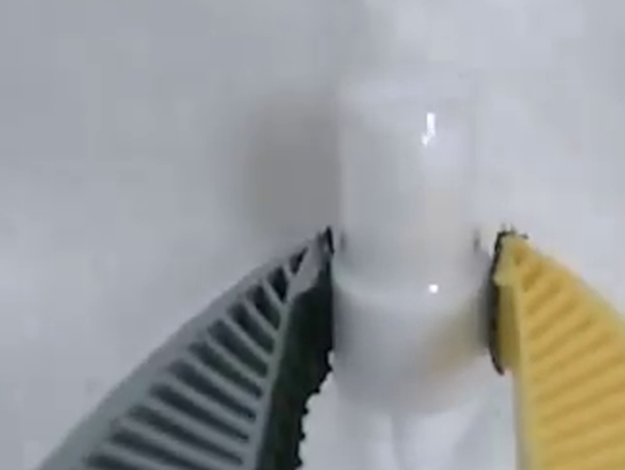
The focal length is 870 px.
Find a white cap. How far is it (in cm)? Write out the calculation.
Pixel: (408, 270)
Edge pixels: (340, 241), (476, 241)
Size in pixels = 476 - 340 = 136 px
True size ≈ 1.9 cm
Depth = focal length · true size / size in pixels = 870 · 1.9 / 136 = 12.2 cm
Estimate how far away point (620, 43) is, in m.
0.138
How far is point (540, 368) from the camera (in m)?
0.103
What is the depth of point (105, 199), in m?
0.143
